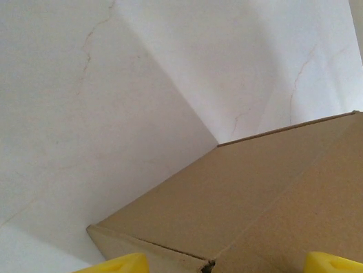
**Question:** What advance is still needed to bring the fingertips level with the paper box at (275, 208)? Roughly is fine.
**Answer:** 24 mm

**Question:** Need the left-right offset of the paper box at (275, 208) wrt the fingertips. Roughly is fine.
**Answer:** 21 mm right

